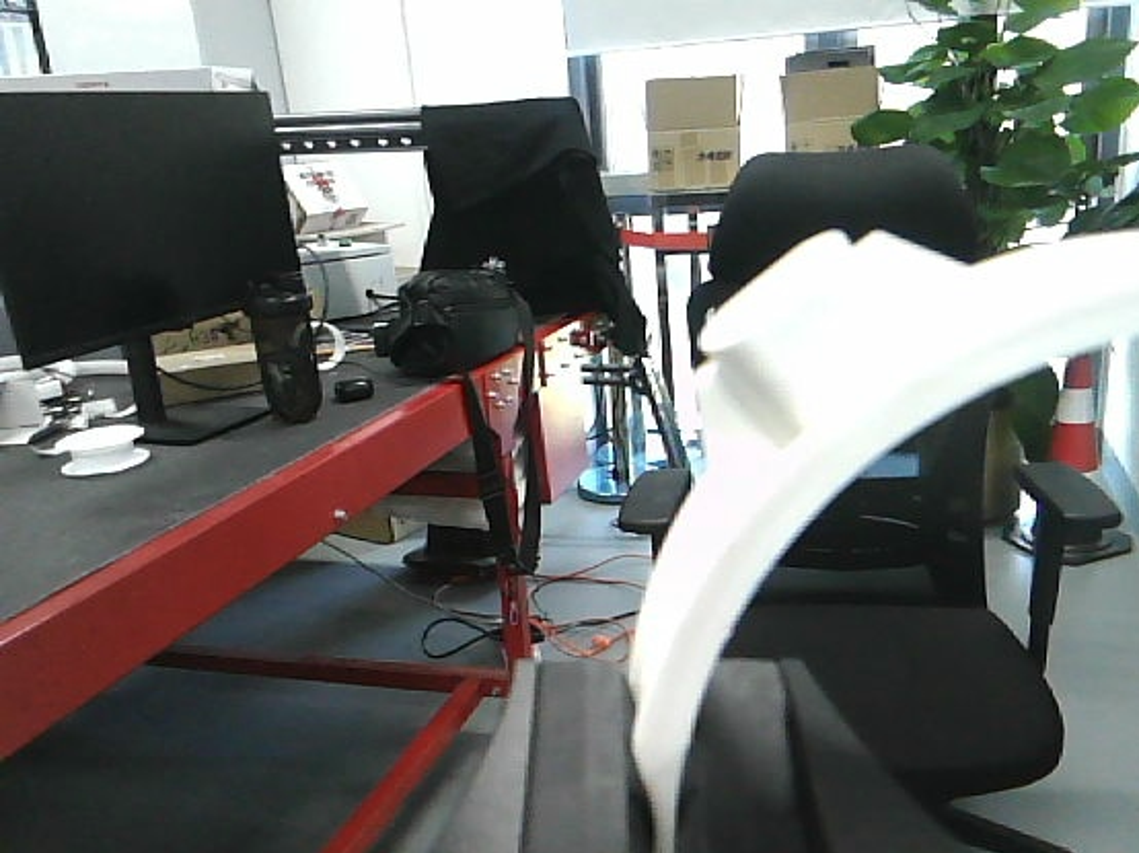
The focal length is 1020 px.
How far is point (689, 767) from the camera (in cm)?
9.2
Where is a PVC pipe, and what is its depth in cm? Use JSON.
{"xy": [823, 350], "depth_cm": 8.9}
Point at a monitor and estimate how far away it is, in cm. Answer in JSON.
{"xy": [144, 227], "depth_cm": 143.1}
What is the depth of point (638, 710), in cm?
9.3
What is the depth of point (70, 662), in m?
0.918
